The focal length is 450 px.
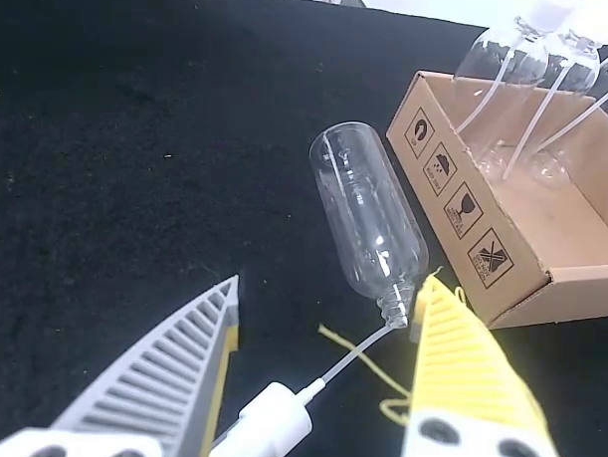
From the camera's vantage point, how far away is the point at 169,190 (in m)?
0.230

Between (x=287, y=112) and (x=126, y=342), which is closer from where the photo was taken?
(x=126, y=342)

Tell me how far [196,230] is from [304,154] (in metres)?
0.090

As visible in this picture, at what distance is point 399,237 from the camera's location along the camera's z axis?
0.215 meters

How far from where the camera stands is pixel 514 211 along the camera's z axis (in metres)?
0.315

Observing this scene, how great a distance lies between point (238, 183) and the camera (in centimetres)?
24.6

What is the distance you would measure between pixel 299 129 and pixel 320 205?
0.208 ft

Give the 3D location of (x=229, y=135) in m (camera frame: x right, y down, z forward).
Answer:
(-0.044, -0.055, 0.268)

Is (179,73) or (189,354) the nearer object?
(189,354)

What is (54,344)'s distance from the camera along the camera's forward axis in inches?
6.67

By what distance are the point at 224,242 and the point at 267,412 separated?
0.085 metres

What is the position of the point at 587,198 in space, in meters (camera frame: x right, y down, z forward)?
(0.214, -0.023, 0.347)

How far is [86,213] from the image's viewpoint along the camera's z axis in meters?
0.207

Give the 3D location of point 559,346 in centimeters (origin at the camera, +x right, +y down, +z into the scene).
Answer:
(13.3, 6.2, 24.1)

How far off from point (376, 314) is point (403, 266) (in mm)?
29

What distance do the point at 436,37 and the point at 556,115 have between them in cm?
16.5

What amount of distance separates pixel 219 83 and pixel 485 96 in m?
0.168

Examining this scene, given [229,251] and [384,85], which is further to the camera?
[384,85]

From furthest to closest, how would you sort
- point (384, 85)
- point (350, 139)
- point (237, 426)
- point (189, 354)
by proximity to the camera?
point (384, 85)
point (350, 139)
point (237, 426)
point (189, 354)

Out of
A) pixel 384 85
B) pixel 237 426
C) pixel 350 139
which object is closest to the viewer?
pixel 237 426

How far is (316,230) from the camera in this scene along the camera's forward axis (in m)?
0.241

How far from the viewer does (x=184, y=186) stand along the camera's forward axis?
234mm

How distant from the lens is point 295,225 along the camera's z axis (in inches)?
9.41
